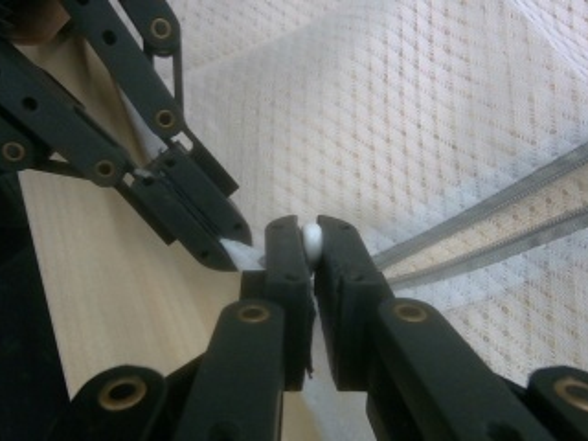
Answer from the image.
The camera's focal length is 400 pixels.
<question>which one closer to camera, the surface at (98, 151) or the surface at (215, 87)?</question>
<answer>the surface at (98, 151)</answer>
<question>Report the depth value at the surface at (234, 136). [centimeters]</question>
<answer>~16.4 cm</answer>
<question>Give an estimate of the distance between the surface at (98, 151) and the surface at (28, 421). [centimeters]</question>
<answer>~16.2 cm</answer>
<question>What's the camera's distance to the surface at (261, 67)? [centimeters]</question>
<answer>~17.3 cm</answer>
